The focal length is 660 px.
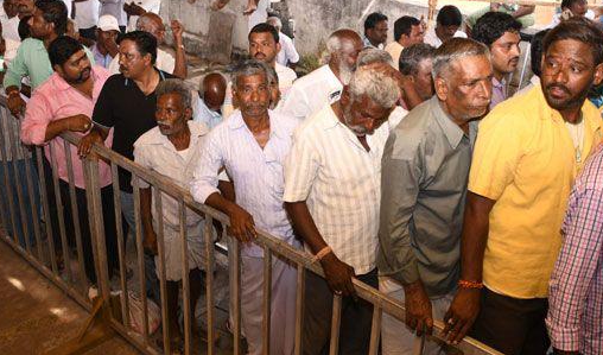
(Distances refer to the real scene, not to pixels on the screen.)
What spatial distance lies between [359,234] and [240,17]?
30.9 ft

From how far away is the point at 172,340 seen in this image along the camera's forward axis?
4.36m

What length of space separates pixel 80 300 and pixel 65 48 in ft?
5.78

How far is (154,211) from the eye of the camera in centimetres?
398

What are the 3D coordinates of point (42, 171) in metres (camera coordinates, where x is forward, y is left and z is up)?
(4.43, 1.76, 0.04)

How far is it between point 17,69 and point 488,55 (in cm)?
393

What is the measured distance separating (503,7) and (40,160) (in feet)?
24.6

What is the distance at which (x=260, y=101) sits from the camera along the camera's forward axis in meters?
3.70

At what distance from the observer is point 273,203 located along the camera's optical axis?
372cm

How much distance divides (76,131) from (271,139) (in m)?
1.34

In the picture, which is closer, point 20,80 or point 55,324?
point 55,324

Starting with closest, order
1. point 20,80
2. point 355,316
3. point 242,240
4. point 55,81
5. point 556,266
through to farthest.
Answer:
point 556,266
point 242,240
point 355,316
point 55,81
point 20,80

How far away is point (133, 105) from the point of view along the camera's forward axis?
14.5ft

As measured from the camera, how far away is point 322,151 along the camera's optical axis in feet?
10.6

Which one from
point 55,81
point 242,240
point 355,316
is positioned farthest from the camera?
point 55,81

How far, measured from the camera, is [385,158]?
2904mm

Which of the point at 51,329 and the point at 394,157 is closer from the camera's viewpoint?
the point at 394,157

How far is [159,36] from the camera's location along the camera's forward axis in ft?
20.1

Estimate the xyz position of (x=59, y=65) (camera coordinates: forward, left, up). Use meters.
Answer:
(4.48, 1.66, 0.77)

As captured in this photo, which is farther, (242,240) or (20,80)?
(20,80)

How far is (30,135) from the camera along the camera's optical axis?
4.21 meters

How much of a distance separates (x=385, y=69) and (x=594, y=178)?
114cm

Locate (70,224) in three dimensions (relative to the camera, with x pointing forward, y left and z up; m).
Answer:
(5.39, 1.90, -0.39)
